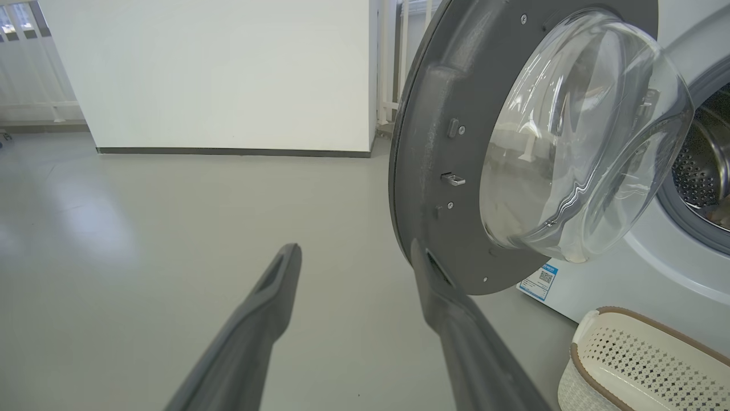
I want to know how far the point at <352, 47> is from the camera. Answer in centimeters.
approximately 141.4 centimeters
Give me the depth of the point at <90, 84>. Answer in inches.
approximately 60.8 inches
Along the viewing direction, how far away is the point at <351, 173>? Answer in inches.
approximately 57.9 inches
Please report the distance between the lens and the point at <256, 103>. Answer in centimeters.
approximately 156.1 centimeters
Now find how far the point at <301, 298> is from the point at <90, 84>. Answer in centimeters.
approximately 187.8 centimeters
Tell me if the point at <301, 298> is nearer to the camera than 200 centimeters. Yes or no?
yes
